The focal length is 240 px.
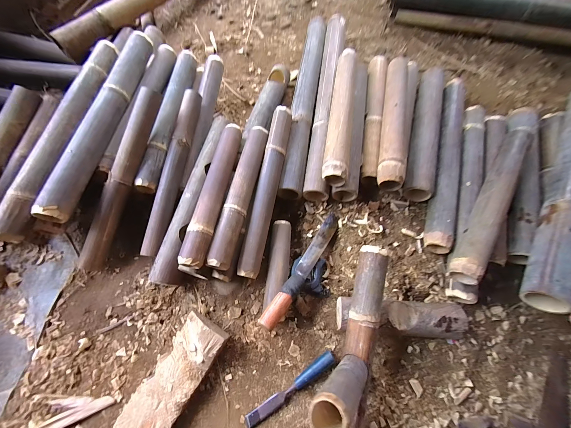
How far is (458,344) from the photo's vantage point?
1.791 feet

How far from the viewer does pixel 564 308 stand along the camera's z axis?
45.3 centimetres

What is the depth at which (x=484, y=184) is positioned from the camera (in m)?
0.603

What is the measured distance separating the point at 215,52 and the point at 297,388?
1112 mm

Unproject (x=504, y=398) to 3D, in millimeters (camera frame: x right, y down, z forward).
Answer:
(467, 394, 512)

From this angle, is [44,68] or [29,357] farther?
[44,68]

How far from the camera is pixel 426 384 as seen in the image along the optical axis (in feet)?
1.714

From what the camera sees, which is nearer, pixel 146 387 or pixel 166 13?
pixel 146 387

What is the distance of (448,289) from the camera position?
1.826 ft

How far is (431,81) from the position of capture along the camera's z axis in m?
0.746

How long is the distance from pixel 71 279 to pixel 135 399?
0.342 m

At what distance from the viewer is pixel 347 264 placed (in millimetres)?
622

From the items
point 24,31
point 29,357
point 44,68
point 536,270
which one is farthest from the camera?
point 24,31

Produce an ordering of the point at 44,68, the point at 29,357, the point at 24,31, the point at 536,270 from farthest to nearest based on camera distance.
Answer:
the point at 24,31, the point at 44,68, the point at 29,357, the point at 536,270

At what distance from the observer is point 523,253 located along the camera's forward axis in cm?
55.8

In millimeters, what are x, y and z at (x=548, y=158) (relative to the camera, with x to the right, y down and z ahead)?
(701, -148, 638)

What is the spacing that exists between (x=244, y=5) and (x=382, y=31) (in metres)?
0.578

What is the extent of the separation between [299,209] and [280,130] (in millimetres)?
223

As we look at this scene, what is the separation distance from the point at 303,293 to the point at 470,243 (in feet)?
1.263

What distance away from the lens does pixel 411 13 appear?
90.9 centimetres

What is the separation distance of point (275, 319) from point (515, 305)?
1.947ft

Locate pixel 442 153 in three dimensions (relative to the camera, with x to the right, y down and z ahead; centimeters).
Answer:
(44.1, -17.1, 67.3)

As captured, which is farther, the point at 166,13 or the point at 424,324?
the point at 166,13
